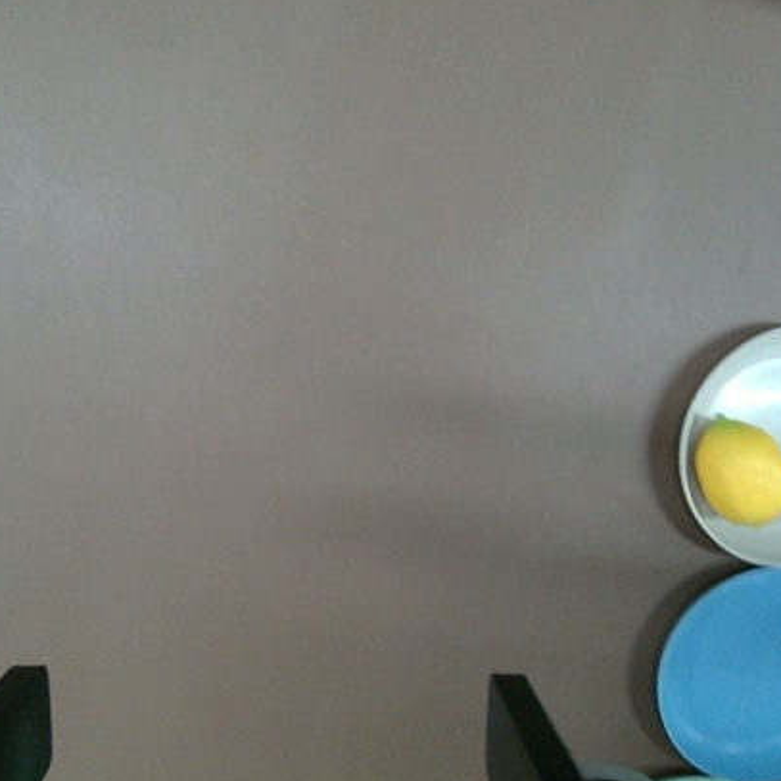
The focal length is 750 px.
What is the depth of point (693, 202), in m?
0.583
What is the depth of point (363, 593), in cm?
61.3
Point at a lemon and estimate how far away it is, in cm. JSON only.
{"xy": [743, 469], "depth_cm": 56.1}
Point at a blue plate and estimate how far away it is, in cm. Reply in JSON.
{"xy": [768, 678], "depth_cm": 64.0}
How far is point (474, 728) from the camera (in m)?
0.639
